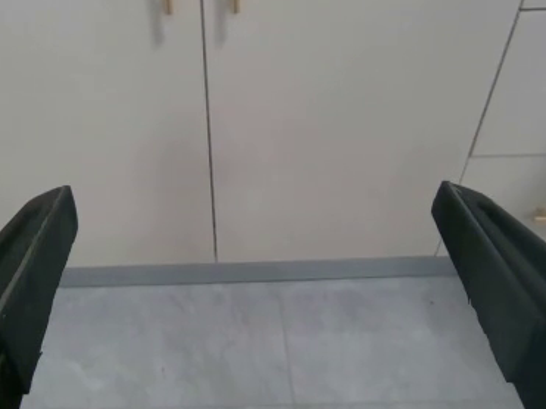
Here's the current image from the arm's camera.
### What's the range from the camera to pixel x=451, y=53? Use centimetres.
Approximately 70.1 cm.

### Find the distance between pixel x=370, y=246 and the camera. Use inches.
Approximately 37.0 in.

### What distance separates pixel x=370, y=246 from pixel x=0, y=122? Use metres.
Approximately 0.677 m.

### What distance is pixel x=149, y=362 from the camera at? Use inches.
Approximately 34.7 in.

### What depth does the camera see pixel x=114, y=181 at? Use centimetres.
Approximately 77.2 cm.

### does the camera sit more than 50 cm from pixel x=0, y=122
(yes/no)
Yes.

